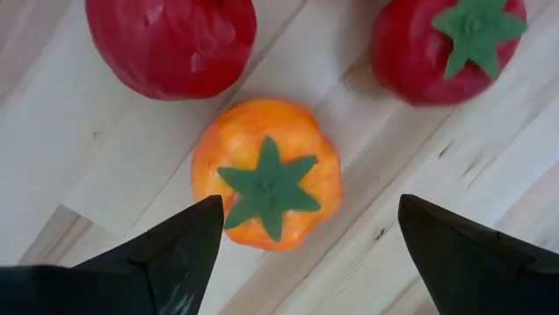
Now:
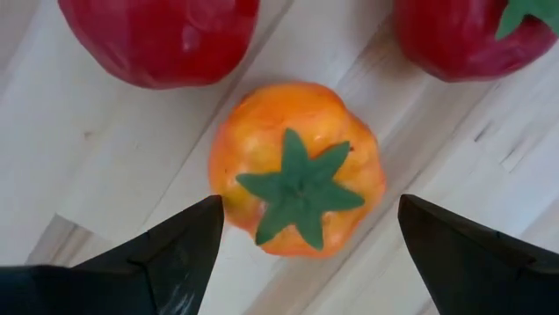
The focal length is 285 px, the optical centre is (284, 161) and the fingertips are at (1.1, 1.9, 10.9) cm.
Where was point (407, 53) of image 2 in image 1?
[379, 80]
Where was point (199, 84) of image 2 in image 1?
[201, 97]
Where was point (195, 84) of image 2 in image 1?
[197, 97]
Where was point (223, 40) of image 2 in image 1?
[224, 65]
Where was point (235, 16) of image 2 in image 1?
[235, 46]
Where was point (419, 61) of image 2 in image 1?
[389, 88]
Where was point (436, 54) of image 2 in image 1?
[401, 85]
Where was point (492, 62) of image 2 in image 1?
[445, 95]
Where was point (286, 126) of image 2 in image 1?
[267, 133]
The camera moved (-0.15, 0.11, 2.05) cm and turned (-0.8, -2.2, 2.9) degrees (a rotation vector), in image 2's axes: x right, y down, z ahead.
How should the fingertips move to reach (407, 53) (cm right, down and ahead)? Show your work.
In image 1: (379, 80)
Lens distortion: small
Without the rotation = (379, 80) rotated by (0.8, 2.2, -2.9) degrees = (387, 69)
Parallax in x = 387 - 407 = -20 px
Pixels from centre = 387 - 284 = 103 px
Depth = (focal length * move right - pixels from centre * move ahead) / parallax = (285 * (-0.15) - 103 * 2.05) / (-20) = (-42.75 - 211.15) / (-20) = -253.9 / (-20) = 12.7 cm
Right of the camera = (x - centre x) * depth / focal length = (407 - 284) * 12.7 / 285 = 5.5 cm
Down from the camera = (y - centre y) * depth / focal length = (53 - 161) * 12.7 / 285 = -4.8 cm
From the fingertips = (right, down, depth) - fingertips = (5.5, -4.8, 12.7) - (1.1, 1.9, 10.9) = (4.4, -6.7, 1.8) cm
Between the fingers? no
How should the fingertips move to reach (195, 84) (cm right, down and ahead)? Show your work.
In image 1: (197, 97)
Lens distortion: small
Without the rotation = (197, 97) rotated by (0.8, 2.2, -2.9) degrees = (205, 98)
Parallax in y = 98 - 84 = 14 px
Pixels from centre = 98 - 161 = -63 px
Depth = (focal length * move down - pixels from centre * move ahead) / parallax = (285 * 0.11 - (-63) * 2.05) / 14 = (31.35 - (-129.15)) / 14 = 160.5 / 14 = 11.5 cm
Right of the camera = (x - centre x) * depth / focal length = (195 - 284) * 11.5 / 285 = -3.6 cm
Down from the camera = (y - centre y) * depth / focal length = (84 - 161) * 11.5 / 285 = -3.1 cm
From the fingertips = (right, down, depth) - fingertips = (-3.6, -3.1, 11.5) - (1.1, 1.9, 10.9) = (-4.7, -5.0, 0.6) cm
Between the fingers? no
